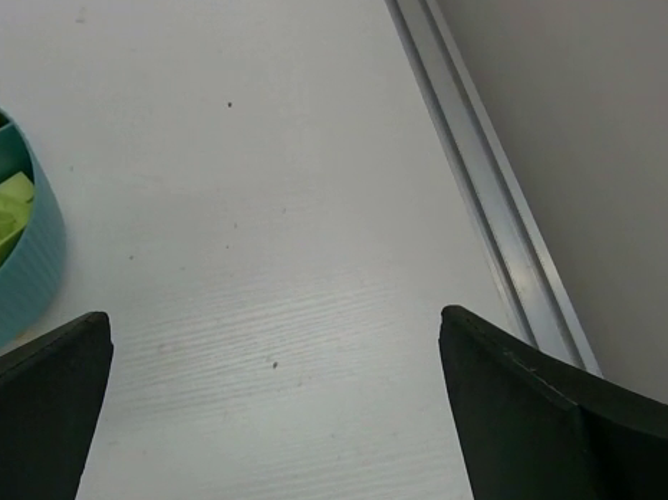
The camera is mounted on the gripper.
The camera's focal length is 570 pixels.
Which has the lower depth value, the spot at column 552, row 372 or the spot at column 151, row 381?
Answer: Closer: the spot at column 552, row 372
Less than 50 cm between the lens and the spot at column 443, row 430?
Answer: Yes.
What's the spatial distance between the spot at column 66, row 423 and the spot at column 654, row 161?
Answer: It comes to 38.6 cm.
